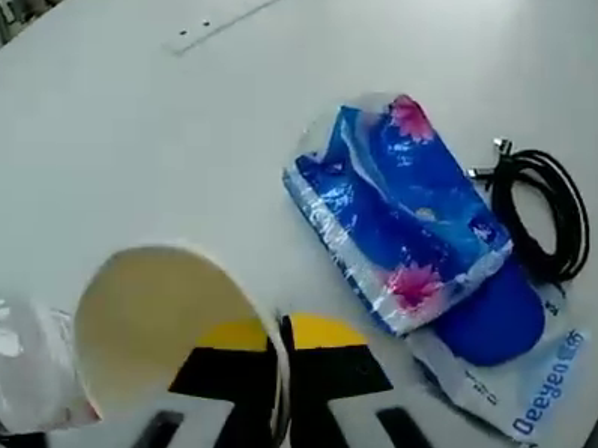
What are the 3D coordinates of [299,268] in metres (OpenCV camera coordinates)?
(0.001, 0.029, 0.208)

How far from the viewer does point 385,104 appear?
200mm

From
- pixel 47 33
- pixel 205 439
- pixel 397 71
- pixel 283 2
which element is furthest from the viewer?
pixel 47 33

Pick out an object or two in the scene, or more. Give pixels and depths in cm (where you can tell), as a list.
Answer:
- white table (244, 130): 25.8 cm
- cream paper cup (154, 323): 10.6 cm
- blue flowered tissue pack (394, 206): 17.9 cm
- clear printed bag (531, 394)
- coiled black cable (541, 212)

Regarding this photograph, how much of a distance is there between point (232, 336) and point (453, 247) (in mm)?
123

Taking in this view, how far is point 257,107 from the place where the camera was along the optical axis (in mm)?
268

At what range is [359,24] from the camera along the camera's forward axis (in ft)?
1.048

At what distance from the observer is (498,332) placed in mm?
169

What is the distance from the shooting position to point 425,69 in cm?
28.1

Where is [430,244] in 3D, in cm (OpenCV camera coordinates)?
(7.4, 1.3, 16.8)

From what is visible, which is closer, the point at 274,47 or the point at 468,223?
the point at 468,223

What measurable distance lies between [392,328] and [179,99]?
272 millimetres

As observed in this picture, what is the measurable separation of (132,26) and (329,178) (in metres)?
0.408

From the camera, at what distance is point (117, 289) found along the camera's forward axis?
0.101m

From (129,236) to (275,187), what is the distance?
0.121m

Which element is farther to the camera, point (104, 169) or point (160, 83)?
point (160, 83)

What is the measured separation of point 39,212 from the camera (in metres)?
0.234

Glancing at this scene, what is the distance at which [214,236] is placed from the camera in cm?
22.0
